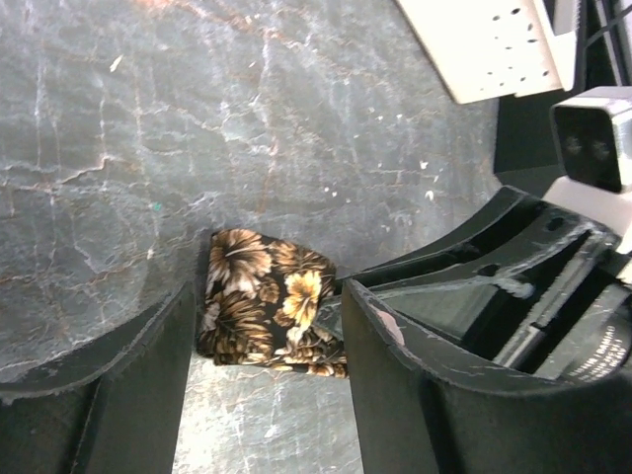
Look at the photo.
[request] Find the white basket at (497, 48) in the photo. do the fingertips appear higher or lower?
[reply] In the photo, the fingertips appear lower than the white basket at (497, 48).
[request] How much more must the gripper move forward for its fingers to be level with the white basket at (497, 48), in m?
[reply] Along the gripper's pointing direction, the white basket at (497, 48) lies ahead of the fingertips by 0.223 metres.
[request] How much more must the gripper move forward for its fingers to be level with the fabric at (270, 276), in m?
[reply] Along the gripper's pointing direction, the fabric at (270, 276) lies ahead of the fingertips by 0.014 metres.
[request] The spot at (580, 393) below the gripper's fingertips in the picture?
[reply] Yes.
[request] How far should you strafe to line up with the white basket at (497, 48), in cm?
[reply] Lining my fingers up with the white basket at (497, 48) takes a sideways move of 16.9 centimetres to the right.
